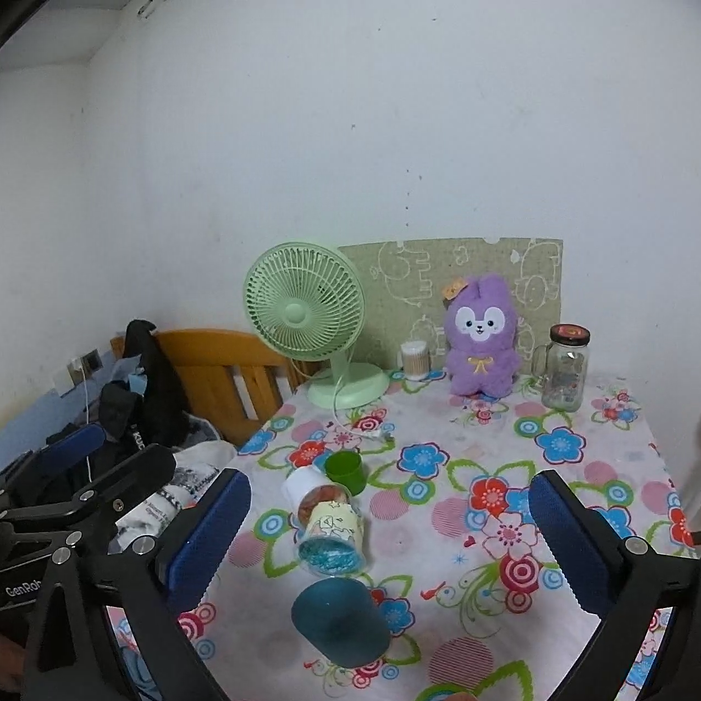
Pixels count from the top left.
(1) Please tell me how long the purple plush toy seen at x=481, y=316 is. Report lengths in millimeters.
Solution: 223 millimeters
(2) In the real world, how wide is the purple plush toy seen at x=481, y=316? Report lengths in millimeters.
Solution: 127 millimeters
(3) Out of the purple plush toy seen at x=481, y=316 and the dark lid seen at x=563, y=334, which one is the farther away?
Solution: the purple plush toy
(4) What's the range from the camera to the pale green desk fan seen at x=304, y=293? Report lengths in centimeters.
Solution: 51.1 centimeters
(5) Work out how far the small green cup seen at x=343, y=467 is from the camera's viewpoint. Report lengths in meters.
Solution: 0.450 meters
